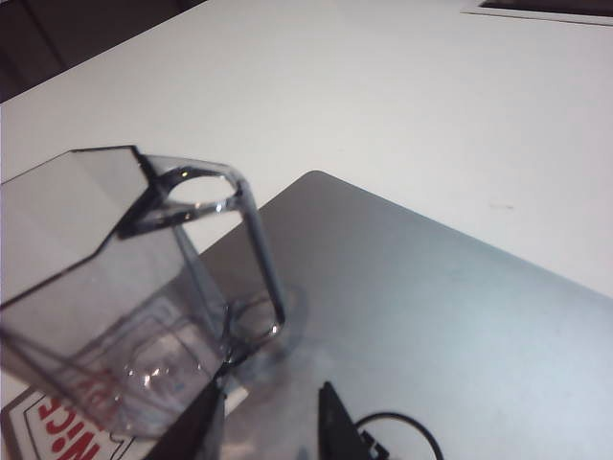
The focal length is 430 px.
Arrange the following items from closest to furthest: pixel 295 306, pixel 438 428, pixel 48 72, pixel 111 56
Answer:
pixel 438 428 < pixel 295 306 < pixel 111 56 < pixel 48 72

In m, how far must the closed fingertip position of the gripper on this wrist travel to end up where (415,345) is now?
0.109

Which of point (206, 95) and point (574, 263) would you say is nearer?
point (574, 263)

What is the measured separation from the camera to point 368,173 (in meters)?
0.319

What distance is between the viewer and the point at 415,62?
1.401 feet

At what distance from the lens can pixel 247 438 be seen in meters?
0.178

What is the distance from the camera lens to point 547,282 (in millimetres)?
196

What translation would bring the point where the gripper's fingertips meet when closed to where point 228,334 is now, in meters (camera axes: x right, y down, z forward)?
(-0.032, 0.015, 0.120)

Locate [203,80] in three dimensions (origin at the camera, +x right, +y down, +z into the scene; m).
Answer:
(-0.130, -0.177, 0.525)

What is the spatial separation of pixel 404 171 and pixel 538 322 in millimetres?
153

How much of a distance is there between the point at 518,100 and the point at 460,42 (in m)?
0.128

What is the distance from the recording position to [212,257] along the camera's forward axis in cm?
26.2

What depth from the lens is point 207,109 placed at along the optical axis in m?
0.464

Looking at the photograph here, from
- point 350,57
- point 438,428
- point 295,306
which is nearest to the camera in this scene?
point 438,428

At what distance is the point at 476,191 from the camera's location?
27.9 cm

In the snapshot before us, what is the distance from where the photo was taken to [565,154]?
0.284 meters

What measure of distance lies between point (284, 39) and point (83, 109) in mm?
269

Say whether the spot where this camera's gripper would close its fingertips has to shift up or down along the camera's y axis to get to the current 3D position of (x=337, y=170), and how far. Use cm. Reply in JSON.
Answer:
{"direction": "up", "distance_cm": 8.2}

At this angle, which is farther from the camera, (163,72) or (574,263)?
(163,72)

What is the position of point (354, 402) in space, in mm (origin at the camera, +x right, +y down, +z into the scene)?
(18, 71, 179)

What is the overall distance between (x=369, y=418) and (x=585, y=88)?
11.90 inches

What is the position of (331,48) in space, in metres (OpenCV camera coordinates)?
(0.023, -0.207, 0.502)

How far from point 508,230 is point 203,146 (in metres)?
0.278

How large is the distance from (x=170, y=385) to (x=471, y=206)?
197 millimetres

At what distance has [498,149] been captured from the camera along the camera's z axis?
11.93 inches

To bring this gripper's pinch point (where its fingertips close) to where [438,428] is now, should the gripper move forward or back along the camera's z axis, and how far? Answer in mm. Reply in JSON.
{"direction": "forward", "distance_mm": 68}

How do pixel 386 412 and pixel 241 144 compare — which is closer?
pixel 386 412
